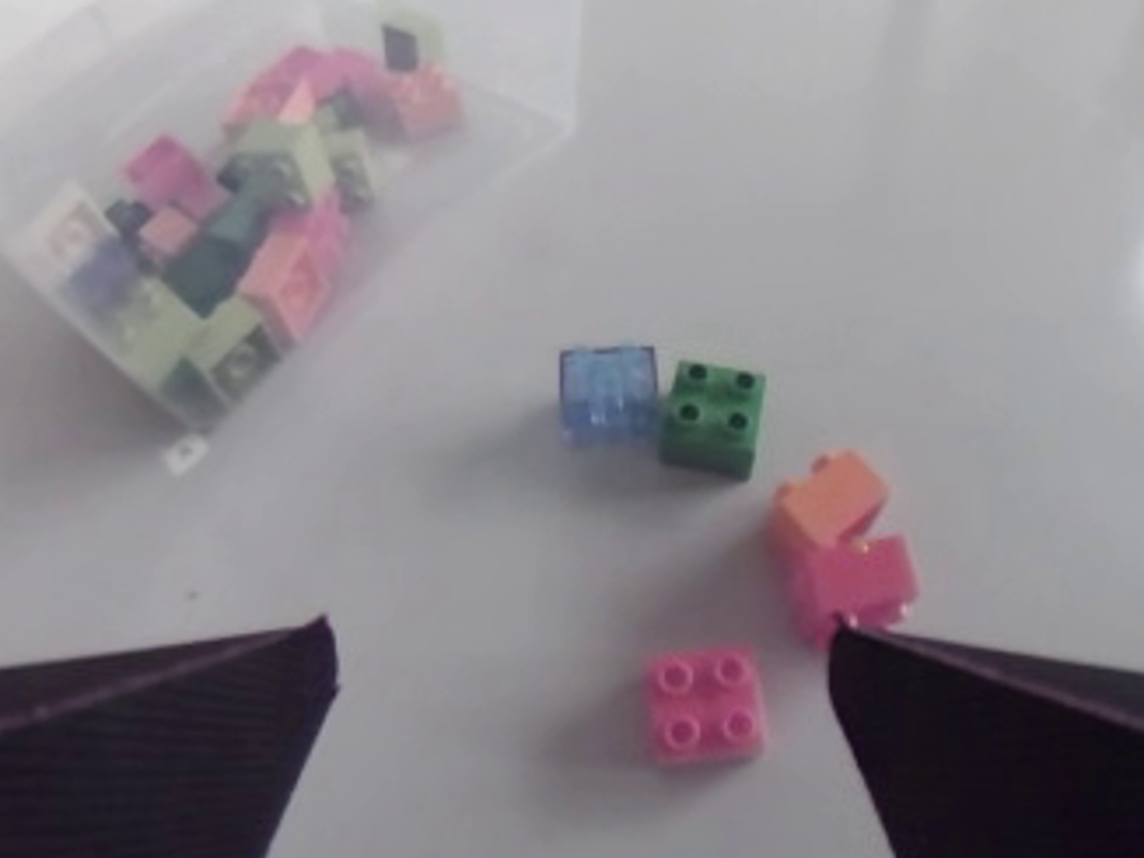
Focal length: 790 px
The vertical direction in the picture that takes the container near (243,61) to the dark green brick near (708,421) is down.
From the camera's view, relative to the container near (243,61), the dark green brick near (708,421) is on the right.
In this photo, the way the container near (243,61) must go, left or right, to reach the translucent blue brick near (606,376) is right.
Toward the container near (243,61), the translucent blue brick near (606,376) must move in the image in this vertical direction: up.
